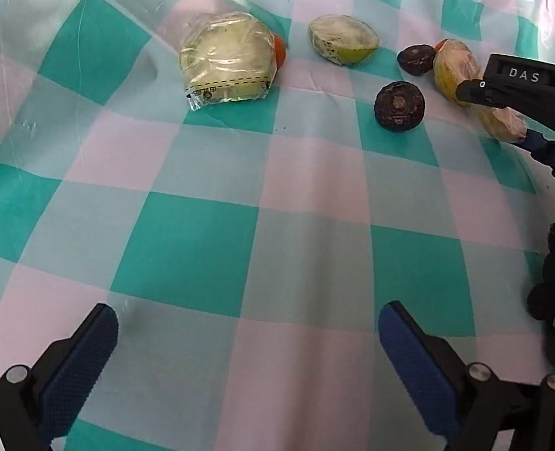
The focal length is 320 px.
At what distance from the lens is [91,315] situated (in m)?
0.09

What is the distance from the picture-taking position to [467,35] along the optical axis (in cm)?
27.5

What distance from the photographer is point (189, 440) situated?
9.2cm

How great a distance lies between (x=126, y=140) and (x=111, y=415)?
0.489 ft

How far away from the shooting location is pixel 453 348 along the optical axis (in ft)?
0.40

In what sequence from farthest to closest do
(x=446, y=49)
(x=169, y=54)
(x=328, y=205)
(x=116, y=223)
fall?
(x=446, y=49), (x=169, y=54), (x=328, y=205), (x=116, y=223)

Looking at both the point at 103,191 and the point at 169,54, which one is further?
the point at 169,54

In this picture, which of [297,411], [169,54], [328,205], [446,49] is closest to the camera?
[297,411]

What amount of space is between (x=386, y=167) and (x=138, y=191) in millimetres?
142

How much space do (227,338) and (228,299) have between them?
0.053 ft

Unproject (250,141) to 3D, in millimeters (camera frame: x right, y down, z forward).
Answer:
(-15, -49, 180)

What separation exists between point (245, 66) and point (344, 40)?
0.365 ft

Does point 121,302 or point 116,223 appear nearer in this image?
point 121,302

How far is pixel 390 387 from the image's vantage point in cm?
11.1

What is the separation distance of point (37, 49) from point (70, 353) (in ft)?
0.49

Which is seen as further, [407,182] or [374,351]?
[407,182]

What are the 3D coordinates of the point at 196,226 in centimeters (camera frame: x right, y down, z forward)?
(-3.7, 0.0, 14.4)

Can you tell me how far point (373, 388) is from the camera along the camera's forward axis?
0.362 ft

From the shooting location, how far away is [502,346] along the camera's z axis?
12.3 cm

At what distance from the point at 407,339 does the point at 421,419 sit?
48 mm

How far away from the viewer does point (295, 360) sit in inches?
4.51

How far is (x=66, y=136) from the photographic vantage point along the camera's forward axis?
0.507 feet

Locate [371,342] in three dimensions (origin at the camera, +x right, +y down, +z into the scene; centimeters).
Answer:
(3.9, 4.8, 12.1)
